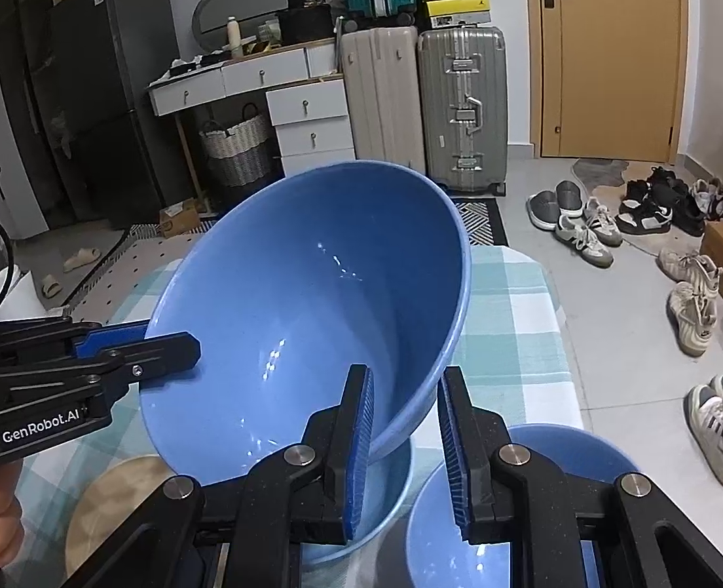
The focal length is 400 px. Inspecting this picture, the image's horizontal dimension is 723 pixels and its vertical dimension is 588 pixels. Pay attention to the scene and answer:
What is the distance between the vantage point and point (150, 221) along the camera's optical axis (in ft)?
7.31

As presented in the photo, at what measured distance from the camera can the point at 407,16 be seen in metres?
1.45

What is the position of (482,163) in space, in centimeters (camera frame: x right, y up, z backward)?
(55.8, 60.7, -173.2)

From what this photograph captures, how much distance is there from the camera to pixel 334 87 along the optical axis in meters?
1.65

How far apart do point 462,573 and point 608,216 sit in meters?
1.61

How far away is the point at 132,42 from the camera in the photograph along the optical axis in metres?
1.64

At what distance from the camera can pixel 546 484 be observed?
6.7 centimetres

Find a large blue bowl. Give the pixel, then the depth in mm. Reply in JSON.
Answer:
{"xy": [306, 299], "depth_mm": 241}

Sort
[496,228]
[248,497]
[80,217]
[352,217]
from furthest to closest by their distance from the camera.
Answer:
[80,217] > [496,228] > [352,217] > [248,497]

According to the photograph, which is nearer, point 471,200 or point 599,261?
point 599,261

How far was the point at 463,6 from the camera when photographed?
1.41 m

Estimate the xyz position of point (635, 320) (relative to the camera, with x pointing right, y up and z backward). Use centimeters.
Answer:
(87.3, -9.4, -106.5)

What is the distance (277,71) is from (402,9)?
0.64 m

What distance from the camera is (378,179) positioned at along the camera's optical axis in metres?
0.20

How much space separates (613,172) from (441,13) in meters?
1.32

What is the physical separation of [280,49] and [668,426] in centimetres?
205.2

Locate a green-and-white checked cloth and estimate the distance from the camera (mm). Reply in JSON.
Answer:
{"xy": [509, 325], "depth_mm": 501}

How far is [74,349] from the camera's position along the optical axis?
167mm

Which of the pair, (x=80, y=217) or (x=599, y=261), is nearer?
(x=599, y=261)

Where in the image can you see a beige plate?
(123, 509)
